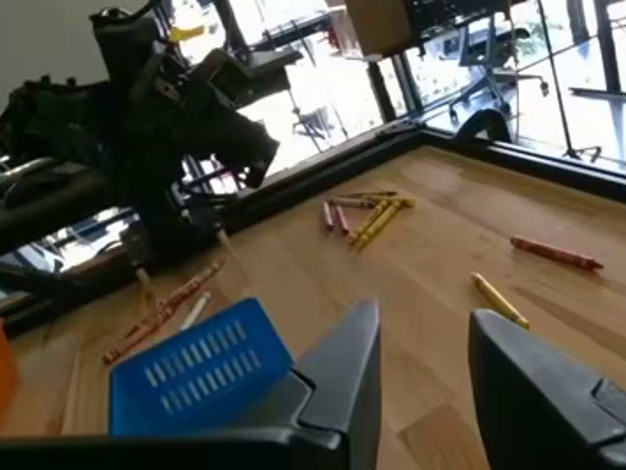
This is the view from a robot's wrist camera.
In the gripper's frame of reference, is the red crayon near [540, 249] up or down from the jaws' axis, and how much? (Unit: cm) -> The gripper should go 12cm down.
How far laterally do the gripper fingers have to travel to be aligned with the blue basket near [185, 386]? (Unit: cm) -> Roughly 16cm to the left.
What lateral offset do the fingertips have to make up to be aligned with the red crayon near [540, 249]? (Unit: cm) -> Roughly 12cm to the right.
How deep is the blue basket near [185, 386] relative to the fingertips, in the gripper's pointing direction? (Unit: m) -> 0.26m along the approach axis.
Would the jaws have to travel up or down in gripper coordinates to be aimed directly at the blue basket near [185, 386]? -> The gripper should go down.
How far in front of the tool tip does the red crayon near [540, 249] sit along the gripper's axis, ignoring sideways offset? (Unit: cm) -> Something like 34cm.
